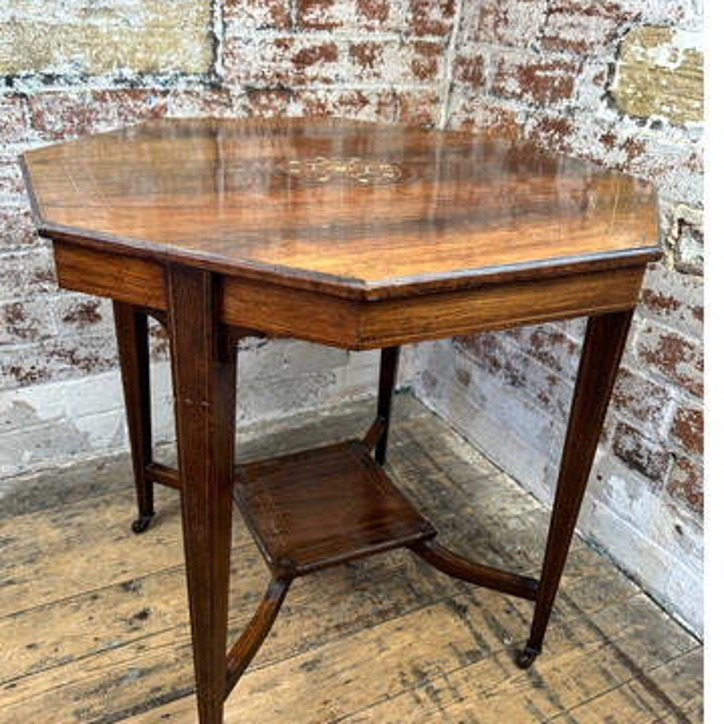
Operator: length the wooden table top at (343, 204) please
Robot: Based on the photo, the length of the wooden table top at (343, 204) is estimated at 0.87 m.
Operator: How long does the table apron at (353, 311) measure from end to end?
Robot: Tip to tip, the table apron at (353, 311) measures about 0.71 m.
